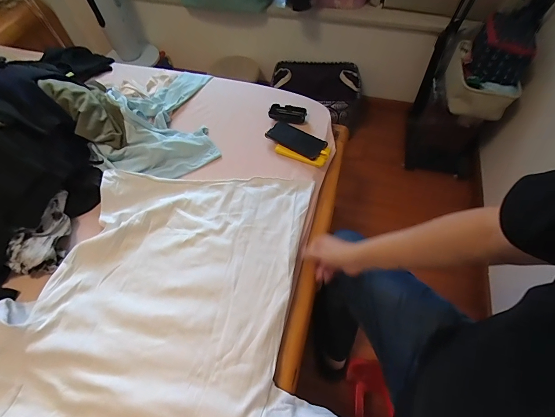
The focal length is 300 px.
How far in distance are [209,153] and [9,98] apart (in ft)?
1.464

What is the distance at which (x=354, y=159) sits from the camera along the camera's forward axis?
136.5cm

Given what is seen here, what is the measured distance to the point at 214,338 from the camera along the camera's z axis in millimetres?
586

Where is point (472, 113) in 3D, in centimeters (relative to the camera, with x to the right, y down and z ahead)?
(69.7, -34.0, 108.5)

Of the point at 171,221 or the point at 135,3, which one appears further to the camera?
the point at 135,3

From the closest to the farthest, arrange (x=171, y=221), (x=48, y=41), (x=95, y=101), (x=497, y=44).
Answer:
(x=171, y=221), (x=95, y=101), (x=497, y=44), (x=48, y=41)

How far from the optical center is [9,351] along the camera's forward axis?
1.812ft

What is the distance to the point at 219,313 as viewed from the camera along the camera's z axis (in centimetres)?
60.8

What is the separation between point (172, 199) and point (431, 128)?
3.530 ft

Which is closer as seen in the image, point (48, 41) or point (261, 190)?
point (261, 190)

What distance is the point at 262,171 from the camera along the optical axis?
0.820 m

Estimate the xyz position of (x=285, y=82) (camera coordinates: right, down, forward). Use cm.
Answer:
(3.5, -56.0, 136.2)

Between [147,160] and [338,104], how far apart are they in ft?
2.759

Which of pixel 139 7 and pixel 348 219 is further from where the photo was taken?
pixel 139 7

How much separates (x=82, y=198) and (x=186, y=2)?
3.894 feet

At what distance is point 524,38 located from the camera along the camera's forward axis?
0.936m

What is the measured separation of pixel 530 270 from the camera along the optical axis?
1.362 ft

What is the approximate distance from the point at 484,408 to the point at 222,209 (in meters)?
0.587

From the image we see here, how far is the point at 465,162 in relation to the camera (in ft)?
4.302

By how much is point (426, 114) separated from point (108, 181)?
1.202 m

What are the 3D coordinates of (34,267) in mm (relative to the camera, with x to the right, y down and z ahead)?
(-508, 124, 640)

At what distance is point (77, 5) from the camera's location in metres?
1.535

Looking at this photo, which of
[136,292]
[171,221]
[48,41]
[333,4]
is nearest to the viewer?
[136,292]
